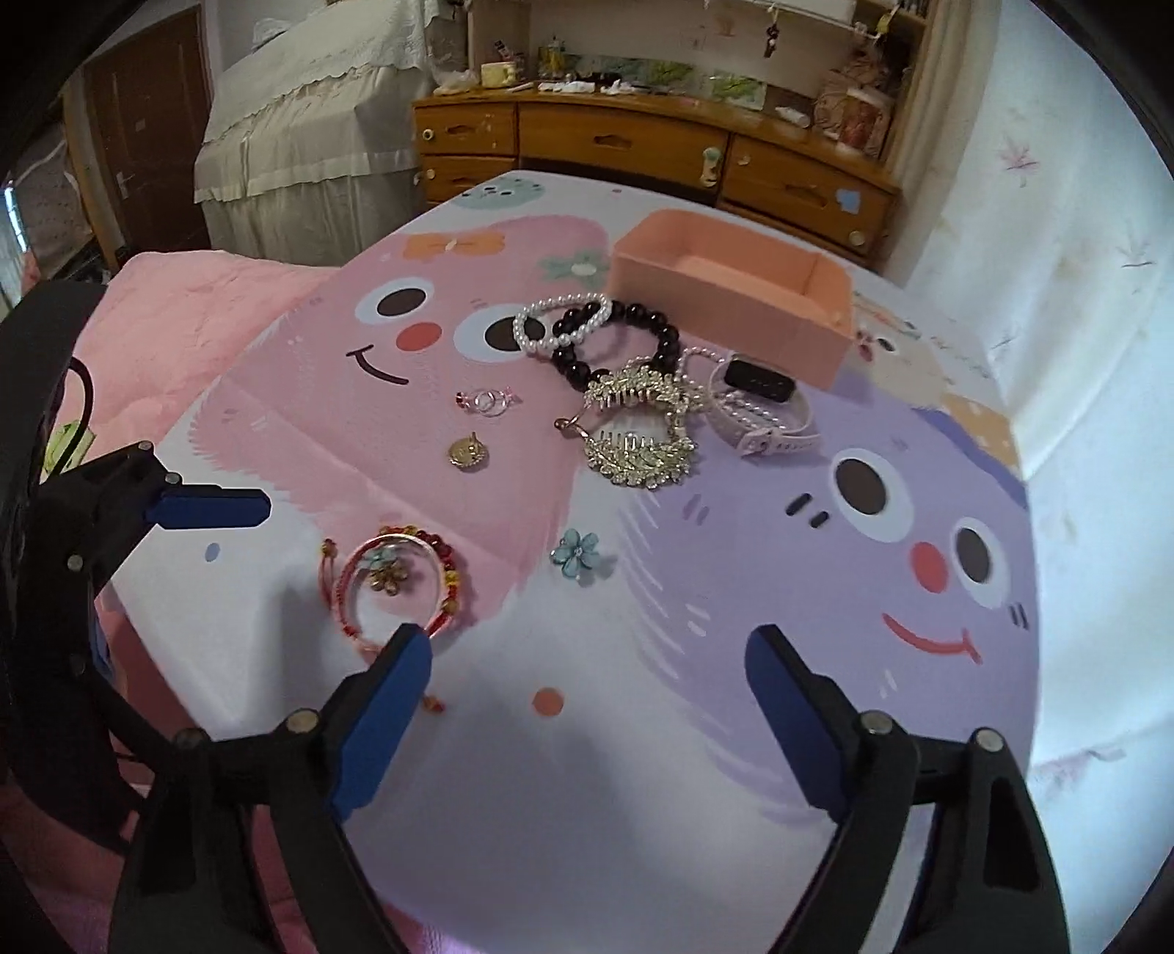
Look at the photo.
Question: If the pink watch were pushed to the right in the image, would it end up nearer the photo's centre?
Answer: no

Question: A vertical line starts at the photo's centre and slides sideways. To reach a side edge without ever crossing the pink watch, which way should it slide, left or right?
Answer: left

